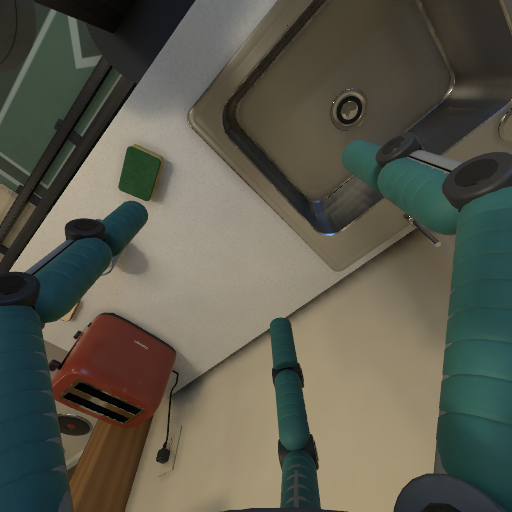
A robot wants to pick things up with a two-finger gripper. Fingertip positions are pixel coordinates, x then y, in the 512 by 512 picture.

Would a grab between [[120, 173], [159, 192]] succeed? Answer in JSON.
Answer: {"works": true}

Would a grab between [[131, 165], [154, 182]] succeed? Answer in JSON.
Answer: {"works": false, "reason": "too_narrow"}

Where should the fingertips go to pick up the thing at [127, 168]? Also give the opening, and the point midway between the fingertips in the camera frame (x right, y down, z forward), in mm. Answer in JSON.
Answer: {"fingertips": [[121, 163], [163, 181]], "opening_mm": 87, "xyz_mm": [-233, -173, 562]}

